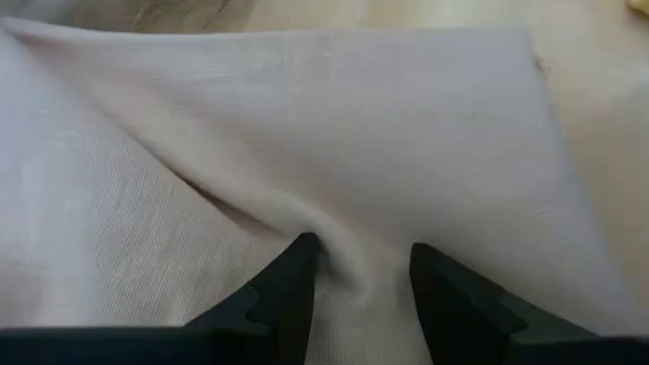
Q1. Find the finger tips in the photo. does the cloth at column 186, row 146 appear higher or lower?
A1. Higher.

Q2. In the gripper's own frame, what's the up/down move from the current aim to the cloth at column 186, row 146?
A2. Up by 3 centimetres.

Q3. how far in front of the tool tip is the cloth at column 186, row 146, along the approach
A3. 2 centimetres.

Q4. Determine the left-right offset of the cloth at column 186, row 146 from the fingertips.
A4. Left by 6 centimetres.

